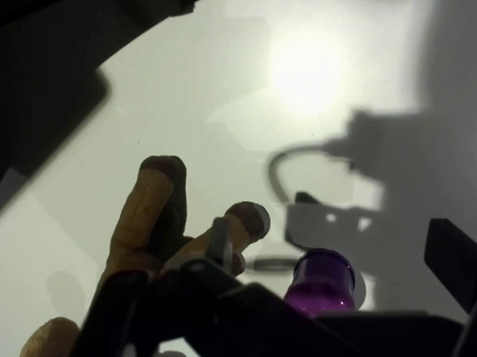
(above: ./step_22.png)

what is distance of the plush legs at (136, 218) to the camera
Roughly 10.1 inches
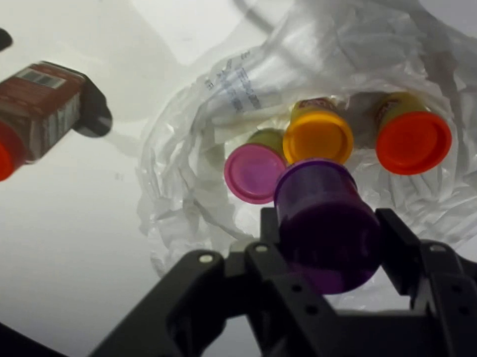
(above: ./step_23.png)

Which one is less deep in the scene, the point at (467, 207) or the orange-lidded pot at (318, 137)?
The orange-lidded pot at (318, 137)
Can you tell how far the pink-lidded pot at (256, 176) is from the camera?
Roughly 11.2 inches
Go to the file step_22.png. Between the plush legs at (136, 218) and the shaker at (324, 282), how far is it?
Roughly 5.3 inches
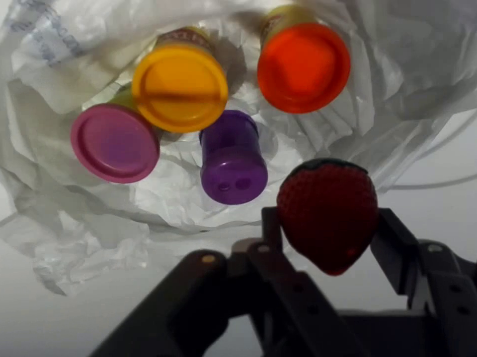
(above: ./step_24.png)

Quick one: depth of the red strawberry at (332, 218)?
Roughly 5.9 inches
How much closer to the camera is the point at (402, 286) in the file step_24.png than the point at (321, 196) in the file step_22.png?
5.2 inches
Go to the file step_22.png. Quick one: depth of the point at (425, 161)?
Roughly 9.4 inches
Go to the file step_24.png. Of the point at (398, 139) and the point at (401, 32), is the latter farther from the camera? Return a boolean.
False
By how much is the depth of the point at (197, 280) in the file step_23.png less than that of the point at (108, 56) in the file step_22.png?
7.5 inches
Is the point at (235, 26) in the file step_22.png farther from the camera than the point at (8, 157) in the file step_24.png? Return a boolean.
True
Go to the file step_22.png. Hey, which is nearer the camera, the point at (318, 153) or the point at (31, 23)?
The point at (318, 153)
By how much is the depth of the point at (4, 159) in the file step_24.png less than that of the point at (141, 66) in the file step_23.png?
4.0 inches
